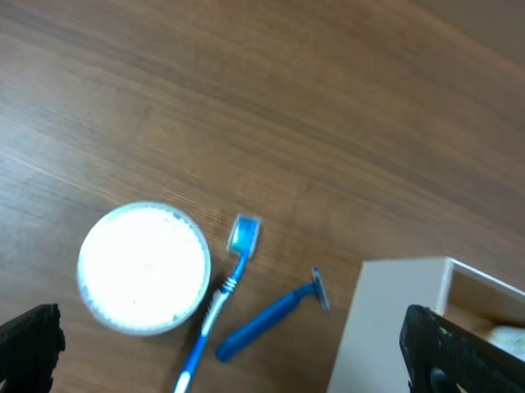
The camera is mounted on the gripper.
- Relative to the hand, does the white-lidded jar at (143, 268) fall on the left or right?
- left
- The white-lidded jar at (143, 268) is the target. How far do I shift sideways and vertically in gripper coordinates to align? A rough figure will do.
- left 6 cm, down 7 cm
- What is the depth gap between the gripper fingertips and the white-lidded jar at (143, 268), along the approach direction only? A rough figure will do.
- 11 cm
